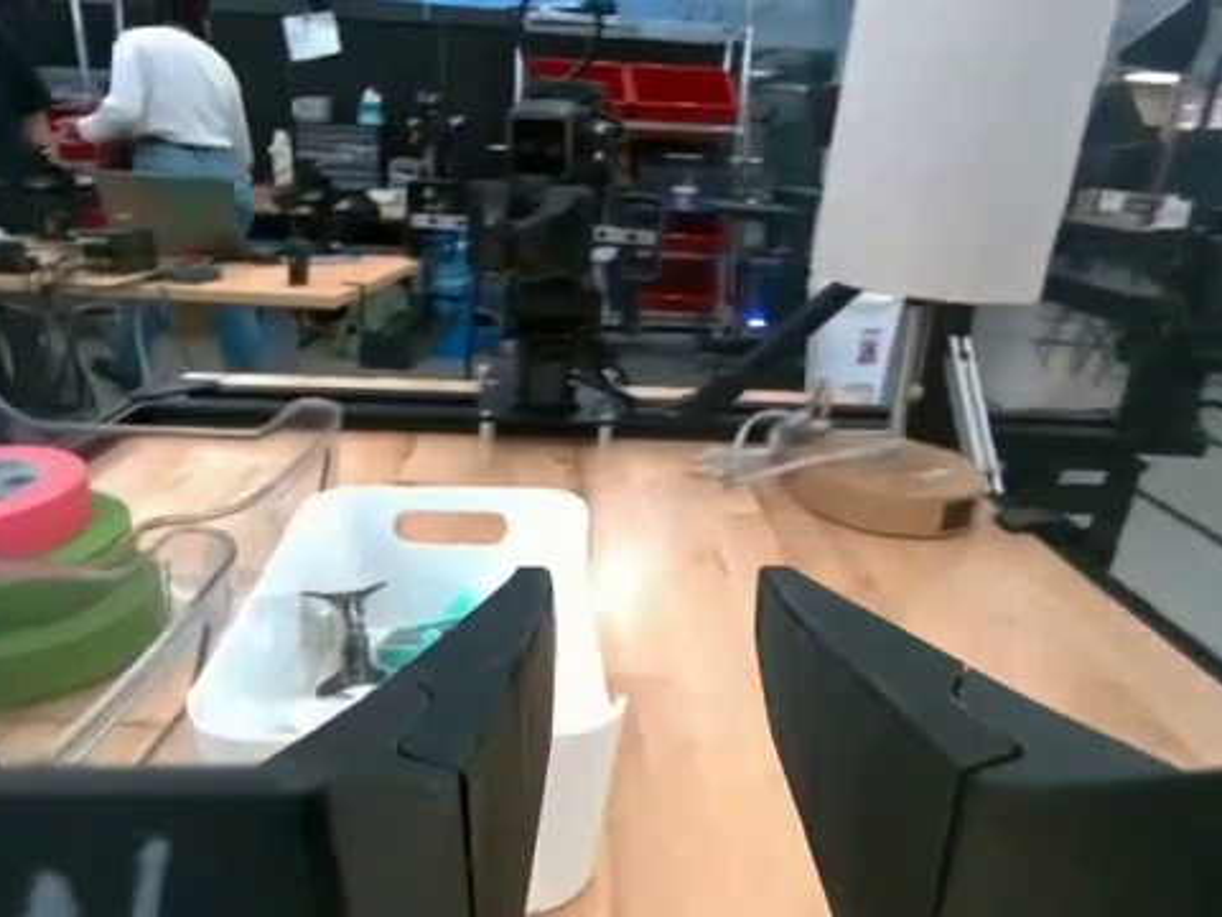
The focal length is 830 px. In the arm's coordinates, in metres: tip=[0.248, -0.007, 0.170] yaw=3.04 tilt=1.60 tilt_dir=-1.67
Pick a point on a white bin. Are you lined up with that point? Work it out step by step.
White bin: at (276, 689)
Going straight down, the gripper lands: below the image
Offset right in the image ~ -0.132 m
Offset up in the image ~ 0.192 m
Image right, in the arm's axes = (cos(yaw), sin(yaw)) = (cos(3.04), sin(3.04)) = (-0.995, 0.101)
Image up, in the arm's axes = (-sin(yaw), cos(yaw)) = (-0.101, -0.995)
Move = offset right * image right + offset up * image up = -0.132 * (-0.995, 0.101) + 0.192 * (-0.101, -0.995) = (0.112, -0.204) m
Target = tip + move = (0.248, -0.007) + (0.112, -0.204) = (0.360, -0.211) m
Length of the move = sqrt(0.112**2 + (-0.204)**2) = 0.233 m
Lined up (within 0.02 m)? 0.233 >= 0.02, so no
